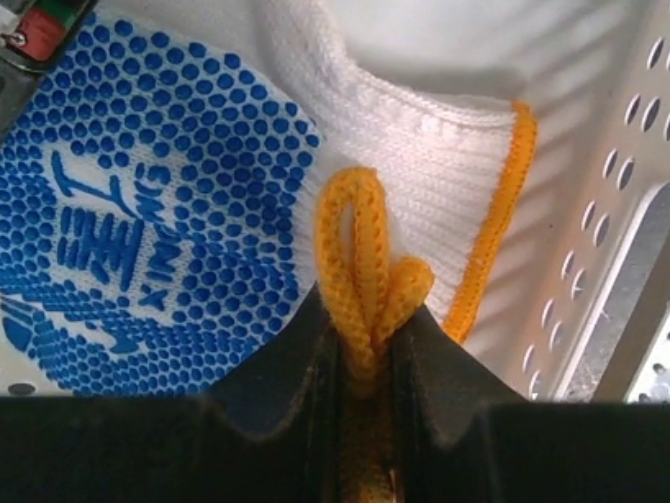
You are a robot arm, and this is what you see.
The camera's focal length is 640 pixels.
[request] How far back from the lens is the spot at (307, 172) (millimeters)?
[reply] 162
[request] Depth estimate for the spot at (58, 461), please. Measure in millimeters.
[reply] 34
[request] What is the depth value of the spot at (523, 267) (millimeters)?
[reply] 197
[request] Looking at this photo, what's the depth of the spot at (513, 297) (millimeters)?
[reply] 201
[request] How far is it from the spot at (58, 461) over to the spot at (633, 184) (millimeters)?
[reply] 141
